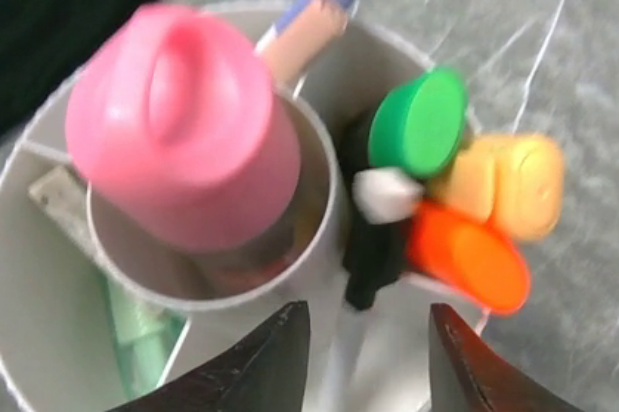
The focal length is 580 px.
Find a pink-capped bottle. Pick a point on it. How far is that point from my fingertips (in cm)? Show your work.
Where the fingertips would meet: pixel (365, 317), depth: about 14.9 cm
Pink-capped bottle: pixel (183, 136), depth: about 10.3 cm
Forward = object depth - fingertip depth = 10.3 - 14.9 = -4.6 cm
Right of the fingertips: about -3.1 cm
Down from the fingertips: about -3.8 cm
Distance = sqrt(forward^2 + right^2 + down^2) = sqrt((-4.6)^2 + (-3.1)^2 + (-3.8)^2) = 6.7 cm
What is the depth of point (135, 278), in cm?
13.7
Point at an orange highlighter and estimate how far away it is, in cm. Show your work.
Pixel: (466, 254)
Edges: (413, 224), (530, 290)
Apparent size = sqrt((530 - 413)^2 + (290 - 224)^2) = 134 px
Real size: about 3.2 cm
Depth = focal length * real size / apparent size = 580 * 3.2 / 134 = 13.9 cm
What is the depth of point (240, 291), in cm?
15.0
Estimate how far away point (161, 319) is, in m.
0.20
